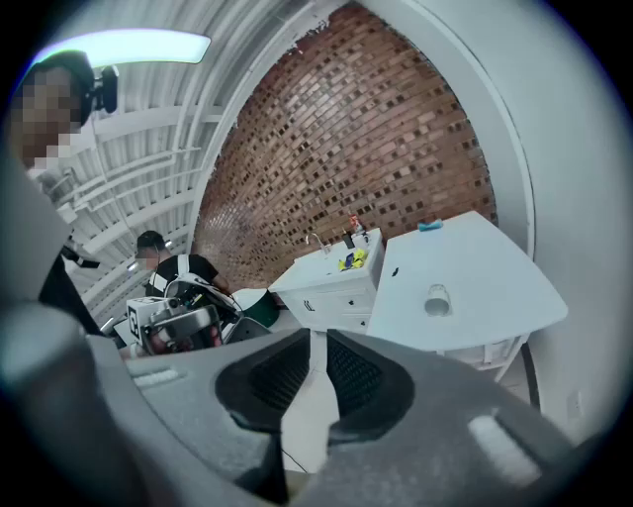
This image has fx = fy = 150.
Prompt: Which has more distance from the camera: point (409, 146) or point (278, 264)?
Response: point (278, 264)

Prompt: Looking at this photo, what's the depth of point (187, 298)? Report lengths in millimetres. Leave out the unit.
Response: 609

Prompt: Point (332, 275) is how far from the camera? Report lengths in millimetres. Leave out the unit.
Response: 883

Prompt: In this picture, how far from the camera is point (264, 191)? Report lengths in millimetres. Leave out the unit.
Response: 1399

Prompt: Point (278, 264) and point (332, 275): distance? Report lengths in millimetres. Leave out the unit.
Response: 1153

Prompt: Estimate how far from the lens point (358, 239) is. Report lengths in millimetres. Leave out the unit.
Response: 1022

